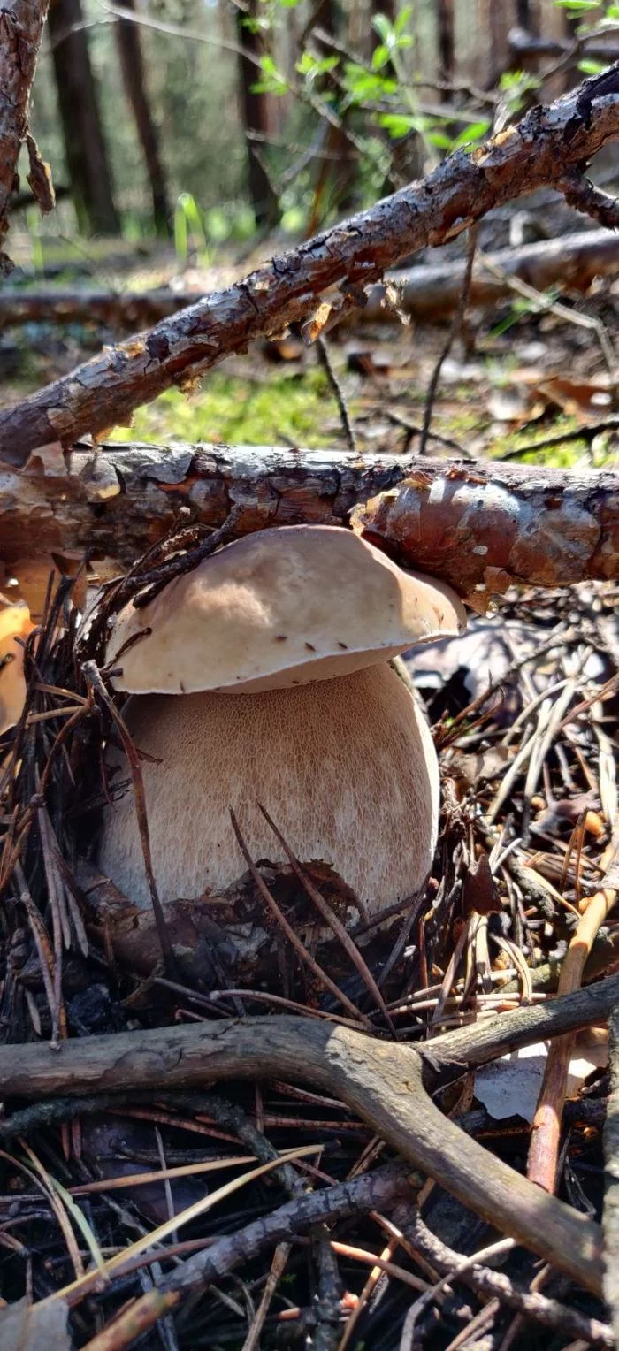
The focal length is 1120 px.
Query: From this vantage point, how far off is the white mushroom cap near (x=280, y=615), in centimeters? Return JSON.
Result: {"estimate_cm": 25.6}
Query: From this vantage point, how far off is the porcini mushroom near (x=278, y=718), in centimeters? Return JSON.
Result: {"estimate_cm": 30.4}
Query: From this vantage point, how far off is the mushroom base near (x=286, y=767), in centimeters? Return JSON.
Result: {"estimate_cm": 29.9}
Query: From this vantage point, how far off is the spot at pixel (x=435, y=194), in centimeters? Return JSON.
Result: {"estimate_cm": 30.2}
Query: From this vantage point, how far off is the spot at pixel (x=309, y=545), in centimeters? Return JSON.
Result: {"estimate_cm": 27.1}
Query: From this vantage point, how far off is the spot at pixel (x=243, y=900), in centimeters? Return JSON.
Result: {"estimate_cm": 28.9}
